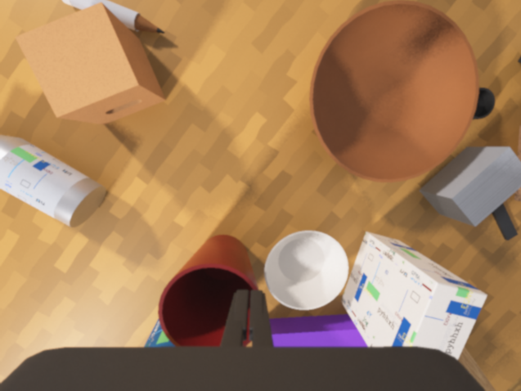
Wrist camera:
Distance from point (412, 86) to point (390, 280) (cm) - 20 cm
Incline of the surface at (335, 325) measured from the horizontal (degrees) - 90 degrees
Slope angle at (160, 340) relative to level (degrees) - 90 degrees
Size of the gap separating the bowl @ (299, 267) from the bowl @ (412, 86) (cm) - 6 cm
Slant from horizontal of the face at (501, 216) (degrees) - 1 degree
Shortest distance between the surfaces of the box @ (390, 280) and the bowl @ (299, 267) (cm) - 2 cm
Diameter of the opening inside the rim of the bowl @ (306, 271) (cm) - 8 cm
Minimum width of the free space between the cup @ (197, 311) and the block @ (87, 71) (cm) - 14 cm
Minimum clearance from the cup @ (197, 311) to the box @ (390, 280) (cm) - 11 cm
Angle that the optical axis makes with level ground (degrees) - 79 degrees
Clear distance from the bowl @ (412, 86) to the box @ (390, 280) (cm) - 6 cm
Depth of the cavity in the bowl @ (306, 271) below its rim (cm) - 3 cm
